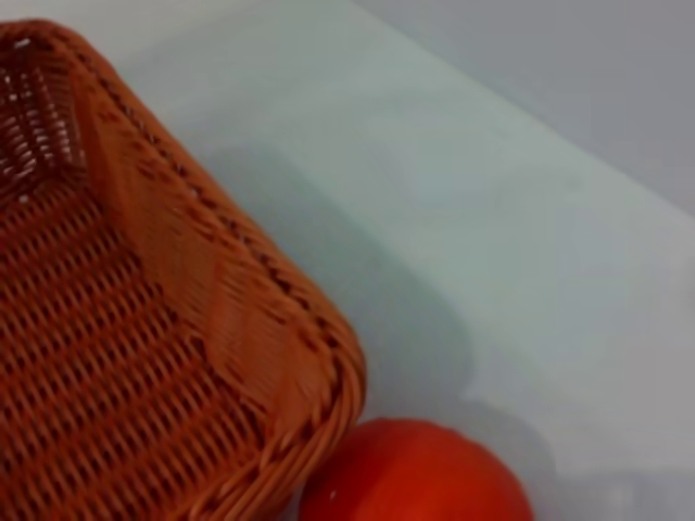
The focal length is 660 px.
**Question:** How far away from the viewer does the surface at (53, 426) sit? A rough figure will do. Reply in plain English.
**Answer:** I'd say 352 mm.

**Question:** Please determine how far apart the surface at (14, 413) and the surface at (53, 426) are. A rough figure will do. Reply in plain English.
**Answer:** About 24 mm, straight-line.

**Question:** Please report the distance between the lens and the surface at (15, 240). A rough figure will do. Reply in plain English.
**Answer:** I'd estimate 424 mm.

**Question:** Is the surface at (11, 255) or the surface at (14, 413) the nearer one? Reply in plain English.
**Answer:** The surface at (14, 413), by the look of it.

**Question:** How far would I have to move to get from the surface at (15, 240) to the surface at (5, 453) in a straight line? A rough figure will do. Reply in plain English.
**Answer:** Estimated: 144 mm.

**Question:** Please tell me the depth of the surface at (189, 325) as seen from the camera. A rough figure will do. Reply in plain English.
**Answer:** Roughly 383 mm.

